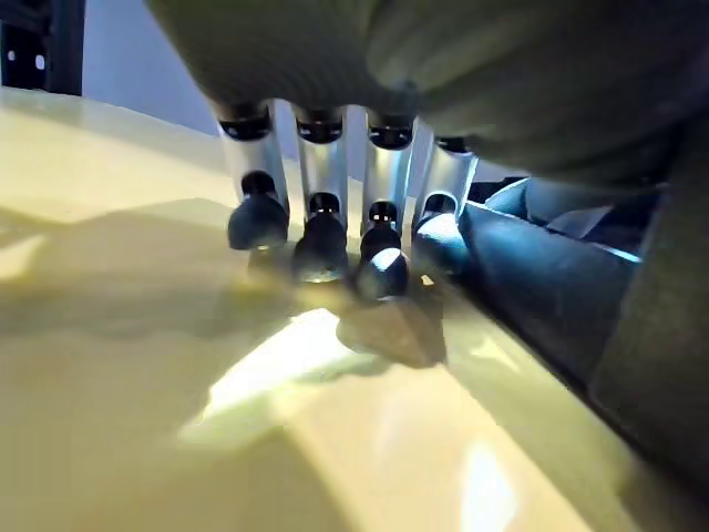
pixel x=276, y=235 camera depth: 10.8 cm
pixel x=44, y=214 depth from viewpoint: 11.1 cm
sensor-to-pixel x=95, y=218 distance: 11.8 cm
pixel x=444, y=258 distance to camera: 12.8 cm
